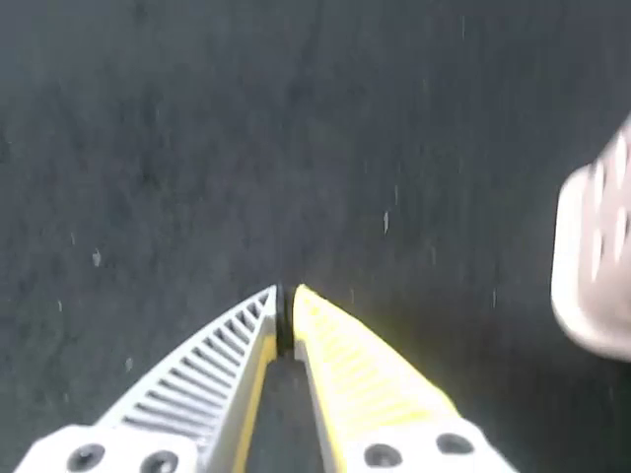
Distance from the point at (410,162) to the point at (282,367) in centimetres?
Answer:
10.3 cm.
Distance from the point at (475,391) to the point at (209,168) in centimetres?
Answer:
14.7 cm.
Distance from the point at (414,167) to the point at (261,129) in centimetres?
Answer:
7.6 cm.
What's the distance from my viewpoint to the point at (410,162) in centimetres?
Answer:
19.7 cm.
